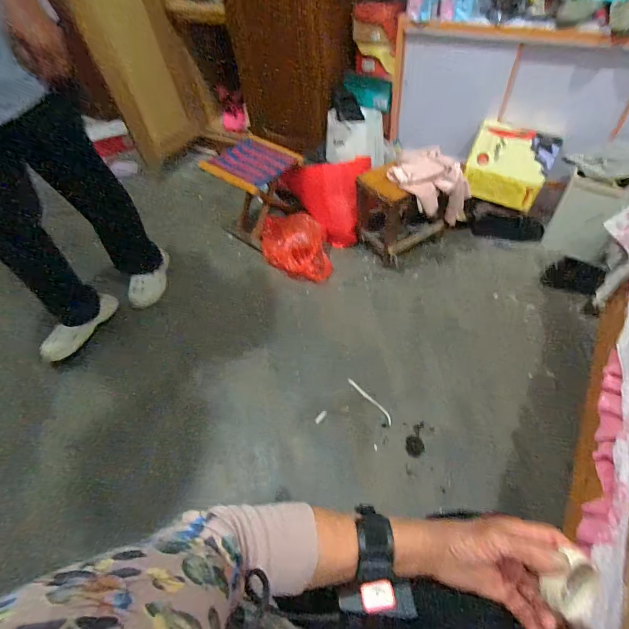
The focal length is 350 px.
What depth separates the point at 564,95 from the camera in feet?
3.75

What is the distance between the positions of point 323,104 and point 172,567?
61.51 inches

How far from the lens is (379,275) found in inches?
50.31

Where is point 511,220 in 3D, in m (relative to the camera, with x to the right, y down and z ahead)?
(0.746, -0.353, 1.307)

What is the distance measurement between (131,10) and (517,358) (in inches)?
78.10

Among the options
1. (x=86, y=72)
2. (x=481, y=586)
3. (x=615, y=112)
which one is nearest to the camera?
(x=481, y=586)

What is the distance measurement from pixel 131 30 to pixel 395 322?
1.64 meters

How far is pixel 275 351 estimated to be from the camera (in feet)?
3.68

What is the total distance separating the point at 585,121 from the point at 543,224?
340mm

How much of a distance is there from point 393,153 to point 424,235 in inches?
18.23

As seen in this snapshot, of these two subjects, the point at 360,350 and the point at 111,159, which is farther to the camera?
the point at 111,159

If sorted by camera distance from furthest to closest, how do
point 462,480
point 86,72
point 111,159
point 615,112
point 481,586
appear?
point 111,159 → point 86,72 → point 615,112 → point 462,480 → point 481,586

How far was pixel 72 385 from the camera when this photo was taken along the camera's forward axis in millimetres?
1109

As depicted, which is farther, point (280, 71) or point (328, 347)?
point (280, 71)

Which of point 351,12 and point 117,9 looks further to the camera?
point 117,9

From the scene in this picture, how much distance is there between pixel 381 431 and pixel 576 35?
50.45 inches

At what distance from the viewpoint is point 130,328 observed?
1.30 meters

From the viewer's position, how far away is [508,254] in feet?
4.24

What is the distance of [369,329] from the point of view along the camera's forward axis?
45.86 inches

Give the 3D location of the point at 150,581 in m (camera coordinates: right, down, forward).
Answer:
(-0.097, 0.158, 0.214)

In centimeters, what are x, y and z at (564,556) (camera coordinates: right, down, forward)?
(21.7, 21.0, 30.2)

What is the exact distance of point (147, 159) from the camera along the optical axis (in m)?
1.79

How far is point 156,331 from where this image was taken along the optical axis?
4.489 feet
